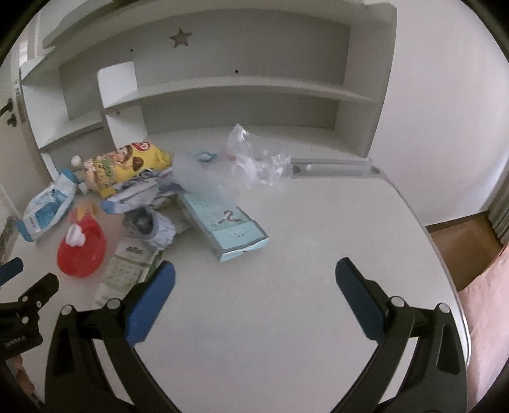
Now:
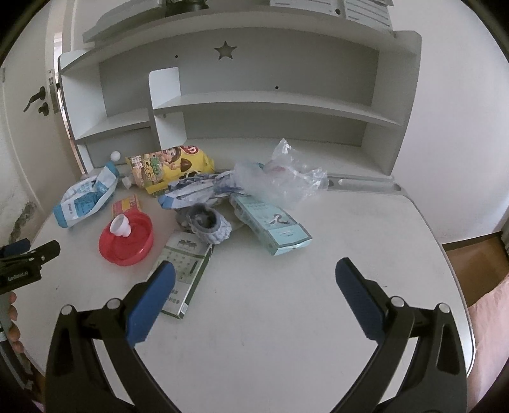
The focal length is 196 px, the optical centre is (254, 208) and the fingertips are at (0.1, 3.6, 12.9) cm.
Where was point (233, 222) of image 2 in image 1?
[181, 223]
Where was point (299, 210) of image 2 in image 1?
[259, 203]
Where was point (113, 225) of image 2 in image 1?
[68, 235]
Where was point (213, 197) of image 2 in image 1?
[159, 197]
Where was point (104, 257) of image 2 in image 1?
[62, 270]
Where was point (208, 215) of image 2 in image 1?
[149, 219]
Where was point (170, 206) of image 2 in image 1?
[113, 211]
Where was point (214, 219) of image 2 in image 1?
[152, 224]
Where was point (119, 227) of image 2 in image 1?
[73, 237]
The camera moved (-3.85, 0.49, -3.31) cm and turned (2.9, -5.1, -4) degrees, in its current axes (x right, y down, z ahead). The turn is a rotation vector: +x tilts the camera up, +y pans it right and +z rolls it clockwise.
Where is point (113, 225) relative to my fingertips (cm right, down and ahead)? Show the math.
Match in image 1: (68, 235)
Lens distortion: too large to triangulate
Depth by eye ≈ 22.8 cm
Right of the camera ≈ -20.5 cm
Down from the camera ≈ 2.5 cm
Offset = (right, down, depth) − fingertips = (-20.5, 2.5, 22.8) − (0.1, 3.6, 12.9) = (-20.6, -1.1, 9.9) cm
If I closed now, would that point be between the fingertips? no
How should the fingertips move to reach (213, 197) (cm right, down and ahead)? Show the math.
Match in image 1: (159, 197)
Lens distortion: too large to triangulate
Depth by eye ≈ 25.7 cm
Right of the camera = (x − centre x) × depth ÷ focal length = (213 − 254) × 25.7 ÷ 196 = -5.4 cm
Down from the camera = (y − centre y) × depth ÷ focal length = (197 − 208) × 25.7 ÷ 196 = -1.4 cm
Offset = (right, down, depth) − fingertips = (-5.4, -1.4, 25.7) − (0.1, 3.6, 12.9) = (-5.5, -5.0, 12.8) cm
If I closed now, would that point be between the fingertips? no
